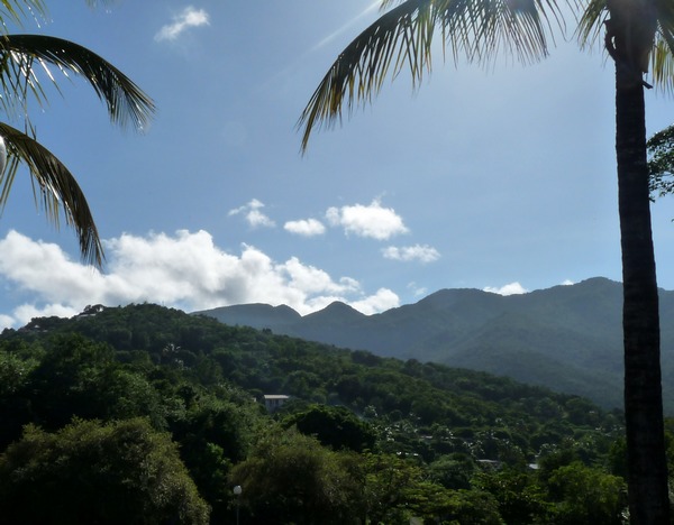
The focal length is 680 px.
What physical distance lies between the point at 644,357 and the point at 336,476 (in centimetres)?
1965

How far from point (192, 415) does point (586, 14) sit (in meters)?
32.4

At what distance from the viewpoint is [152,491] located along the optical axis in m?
20.4

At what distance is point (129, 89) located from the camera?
13.4 ft

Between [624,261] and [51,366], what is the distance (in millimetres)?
32062

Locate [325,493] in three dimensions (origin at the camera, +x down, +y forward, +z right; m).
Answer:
(7.30, 21.39, -0.37)

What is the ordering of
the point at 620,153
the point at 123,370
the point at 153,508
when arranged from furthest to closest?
the point at 123,370, the point at 153,508, the point at 620,153

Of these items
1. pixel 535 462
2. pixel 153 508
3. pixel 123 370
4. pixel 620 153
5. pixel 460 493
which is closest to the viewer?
pixel 620 153

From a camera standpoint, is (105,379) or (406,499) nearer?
(406,499)

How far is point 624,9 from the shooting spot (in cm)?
389

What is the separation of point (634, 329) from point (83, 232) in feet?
10.4

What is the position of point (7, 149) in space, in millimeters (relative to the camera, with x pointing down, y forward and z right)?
(-649, 3889, -1894)

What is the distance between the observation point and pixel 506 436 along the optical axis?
221 ft

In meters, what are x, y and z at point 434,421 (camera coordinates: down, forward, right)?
(17.14, 73.00, 10.48)

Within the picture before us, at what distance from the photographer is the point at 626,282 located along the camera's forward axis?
362 centimetres

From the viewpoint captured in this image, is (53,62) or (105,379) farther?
(105,379)

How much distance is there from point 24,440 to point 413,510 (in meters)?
13.8

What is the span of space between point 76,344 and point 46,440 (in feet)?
38.9

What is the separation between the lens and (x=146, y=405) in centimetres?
3177

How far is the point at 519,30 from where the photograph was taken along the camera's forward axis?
3.96 metres

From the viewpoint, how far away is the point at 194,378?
62312mm

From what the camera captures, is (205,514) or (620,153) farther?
(205,514)

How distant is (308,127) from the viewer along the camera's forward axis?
4.14 m
